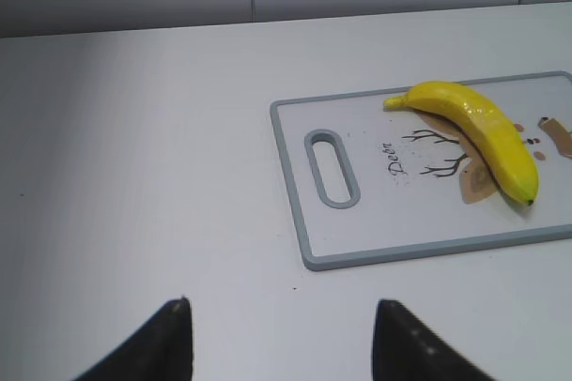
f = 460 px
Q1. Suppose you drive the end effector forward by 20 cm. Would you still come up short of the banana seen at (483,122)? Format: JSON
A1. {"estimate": true}

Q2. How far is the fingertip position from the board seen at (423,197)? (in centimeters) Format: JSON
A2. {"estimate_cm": 34.8}

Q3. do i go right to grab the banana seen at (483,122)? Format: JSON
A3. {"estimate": true}

